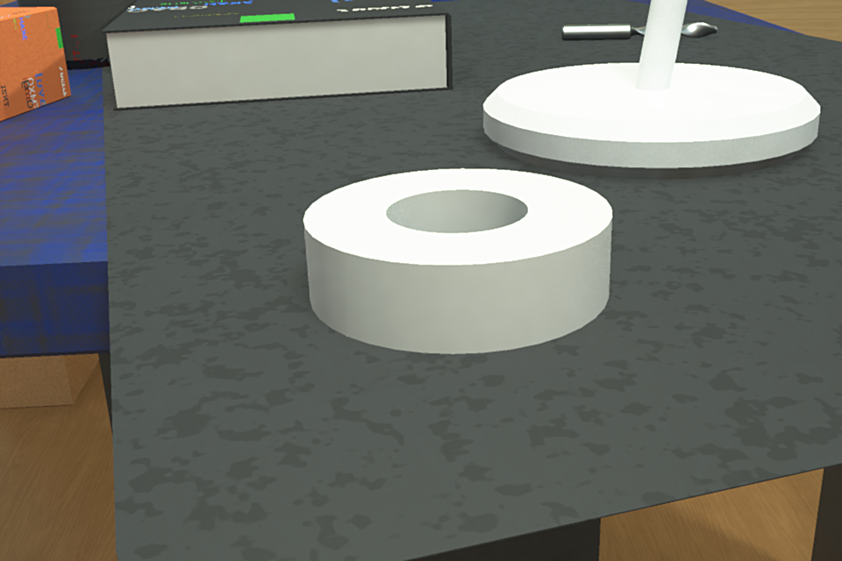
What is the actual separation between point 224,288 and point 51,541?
4.722 feet

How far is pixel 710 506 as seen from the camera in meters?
1.537

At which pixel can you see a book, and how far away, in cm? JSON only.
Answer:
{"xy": [275, 51], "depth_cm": 43.1}

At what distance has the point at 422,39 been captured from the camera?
43.9 centimetres

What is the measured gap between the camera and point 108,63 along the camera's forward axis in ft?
1.770

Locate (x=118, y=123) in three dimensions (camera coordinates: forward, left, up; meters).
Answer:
(0.406, 0.125, 0.065)

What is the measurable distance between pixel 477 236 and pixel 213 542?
88 millimetres

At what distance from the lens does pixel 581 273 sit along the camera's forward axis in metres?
0.200

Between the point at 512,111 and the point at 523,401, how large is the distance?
0.168 metres

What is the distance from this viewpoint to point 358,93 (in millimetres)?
442

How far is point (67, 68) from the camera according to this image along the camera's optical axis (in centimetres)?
53.5

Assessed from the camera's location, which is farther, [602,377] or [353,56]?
[353,56]

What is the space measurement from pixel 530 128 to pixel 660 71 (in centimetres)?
5.8

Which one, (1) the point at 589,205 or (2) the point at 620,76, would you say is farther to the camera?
(2) the point at 620,76

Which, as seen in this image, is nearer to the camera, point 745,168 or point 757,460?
point 757,460

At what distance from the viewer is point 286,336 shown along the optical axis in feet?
0.676

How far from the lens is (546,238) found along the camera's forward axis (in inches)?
7.88

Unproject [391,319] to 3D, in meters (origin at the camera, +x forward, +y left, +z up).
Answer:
(0.196, 0.006, -0.008)
